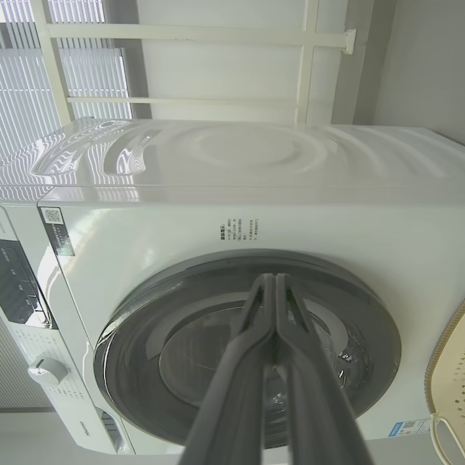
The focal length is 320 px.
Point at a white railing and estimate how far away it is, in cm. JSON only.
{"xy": [305, 37], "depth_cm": 109.2}
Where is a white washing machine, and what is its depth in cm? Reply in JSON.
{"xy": [124, 228], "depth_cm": 37.2}
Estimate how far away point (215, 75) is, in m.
1.19
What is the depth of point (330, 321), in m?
0.49
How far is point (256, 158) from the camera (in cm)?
51.1
